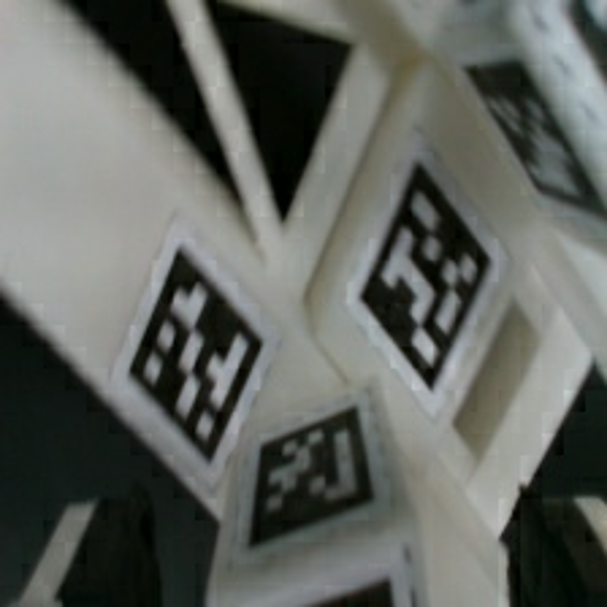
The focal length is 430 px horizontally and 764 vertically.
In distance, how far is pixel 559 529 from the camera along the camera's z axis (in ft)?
0.228

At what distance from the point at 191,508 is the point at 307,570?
0.155m

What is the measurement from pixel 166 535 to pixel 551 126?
19.0 centimetres

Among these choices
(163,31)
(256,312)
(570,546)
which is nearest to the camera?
(570,546)

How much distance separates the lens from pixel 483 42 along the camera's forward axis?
0.068 m

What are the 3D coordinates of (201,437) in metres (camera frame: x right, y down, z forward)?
(-0.023, 0.017, 0.092)

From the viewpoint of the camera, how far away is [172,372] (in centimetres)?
9.0

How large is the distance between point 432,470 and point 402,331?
0.031m

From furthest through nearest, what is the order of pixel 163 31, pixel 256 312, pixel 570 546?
pixel 163 31 → pixel 256 312 → pixel 570 546

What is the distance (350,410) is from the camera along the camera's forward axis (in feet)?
0.282

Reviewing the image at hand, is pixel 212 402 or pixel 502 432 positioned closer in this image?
pixel 212 402

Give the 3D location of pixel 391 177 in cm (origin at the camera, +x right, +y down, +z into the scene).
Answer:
(1.7, -1.4, 8.7)

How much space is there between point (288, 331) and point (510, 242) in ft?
0.157

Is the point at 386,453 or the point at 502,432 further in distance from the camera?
the point at 502,432

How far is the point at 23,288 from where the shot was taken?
0.084 metres

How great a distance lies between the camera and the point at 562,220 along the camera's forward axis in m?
0.080

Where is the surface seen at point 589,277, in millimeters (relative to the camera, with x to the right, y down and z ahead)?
(59, -3, 91)

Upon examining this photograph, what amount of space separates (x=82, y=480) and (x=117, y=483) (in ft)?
0.052

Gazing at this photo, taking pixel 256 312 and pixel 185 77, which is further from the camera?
pixel 185 77

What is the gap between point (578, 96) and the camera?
0.184 feet

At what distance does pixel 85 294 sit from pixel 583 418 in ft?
0.714

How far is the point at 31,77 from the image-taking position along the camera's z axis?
7.9 cm

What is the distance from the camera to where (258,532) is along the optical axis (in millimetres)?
69
